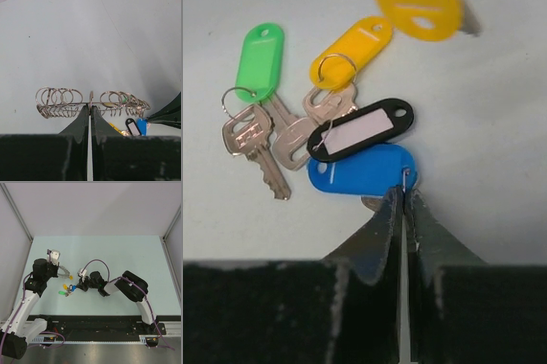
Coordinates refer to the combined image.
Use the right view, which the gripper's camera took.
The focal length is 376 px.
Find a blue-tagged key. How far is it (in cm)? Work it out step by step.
Position in the image: (358, 173)
Endpoints: (313, 185), (415, 164)
Size in the image = √((415 − 313)² + (185 − 164)²) = 104 px
Actual size ≈ 4.5 cm
Distance from the camera = focal length × actual size ÷ size in the image = 376 × 4.5 ÷ 104 = 16.3 cm
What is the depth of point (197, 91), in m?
0.197
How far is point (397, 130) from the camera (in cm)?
16.1
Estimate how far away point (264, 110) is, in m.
0.181
